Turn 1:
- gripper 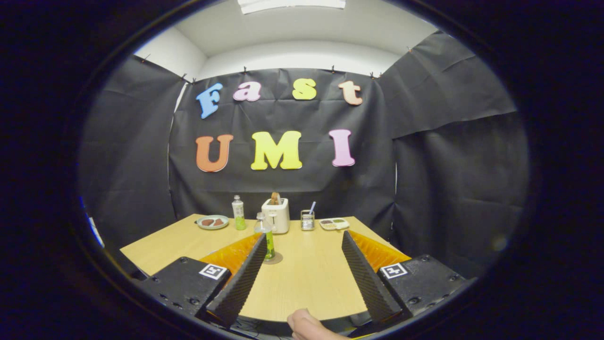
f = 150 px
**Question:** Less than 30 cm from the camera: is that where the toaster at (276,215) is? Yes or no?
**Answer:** no

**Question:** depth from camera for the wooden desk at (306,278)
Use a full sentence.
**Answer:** The wooden desk at (306,278) is at a depth of 34.0 cm.

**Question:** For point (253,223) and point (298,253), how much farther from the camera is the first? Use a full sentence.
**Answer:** The extra depth of point (253,223) over point (298,253) is 32.6 cm.

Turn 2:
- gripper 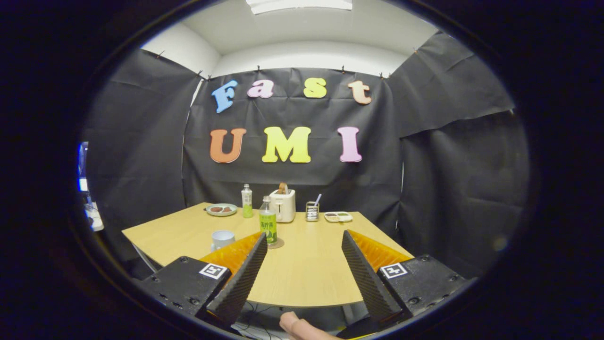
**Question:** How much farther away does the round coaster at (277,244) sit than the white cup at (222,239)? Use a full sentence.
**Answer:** The round coaster at (277,244) is more remote from the camera than the white cup at (222,239) by 13.2 cm.

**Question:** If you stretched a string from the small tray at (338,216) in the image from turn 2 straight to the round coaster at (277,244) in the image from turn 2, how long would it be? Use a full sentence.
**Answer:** The small tray at (338,216) in the image from turn 2 and the round coaster at (277,244) in the image from turn 2 sit about 41.1 cm from each other.

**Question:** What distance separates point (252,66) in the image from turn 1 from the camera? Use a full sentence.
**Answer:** From where the picture was taken, point (252,66) in the image from turn 1 is about 98.8 cm away.

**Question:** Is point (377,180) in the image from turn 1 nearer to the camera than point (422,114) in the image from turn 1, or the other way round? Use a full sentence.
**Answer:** In the depth comparison of point (422,114) in the image from turn 1 and point (377,180) in the image from turn 1, the closer one is point (422,114) in the image from turn 1.

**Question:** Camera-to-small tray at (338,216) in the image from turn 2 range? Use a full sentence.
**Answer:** The camera is separated from the small tray at (338,216) in the image from turn 2 by 79.5 cm.

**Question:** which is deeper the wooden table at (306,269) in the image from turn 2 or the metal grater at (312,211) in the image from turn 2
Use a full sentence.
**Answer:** Seen from the camera, of the wooden table at (306,269) in the image from turn 2 and the metal grater at (312,211) in the image from turn 2 the further one is the metal grater.

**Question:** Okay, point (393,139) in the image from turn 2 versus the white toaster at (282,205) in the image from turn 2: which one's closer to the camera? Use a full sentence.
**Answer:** Of the two, point (393,139) in the image from turn 2 and the white toaster at (282,205) in the image from turn 2, the one nearest the camera is the white toaster at (282,205) in the image from turn 2.

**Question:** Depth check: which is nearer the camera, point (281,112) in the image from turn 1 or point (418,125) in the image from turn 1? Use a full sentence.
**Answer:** Of point (418,125) in the image from turn 1 and point (281,112) in the image from turn 1, the one nearer the lens is point (418,125) in the image from turn 1.

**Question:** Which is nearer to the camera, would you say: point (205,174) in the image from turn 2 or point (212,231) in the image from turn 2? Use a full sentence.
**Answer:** Measured from the camera, the closer of point (205,174) in the image from turn 2 and point (212,231) in the image from turn 2 is point (212,231) in the image from turn 2.

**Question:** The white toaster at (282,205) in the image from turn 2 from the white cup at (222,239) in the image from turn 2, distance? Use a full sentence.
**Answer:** The white toaster at (282,205) in the image from turn 2 and the white cup at (222,239) in the image from turn 2 are 38.9 cm apart.

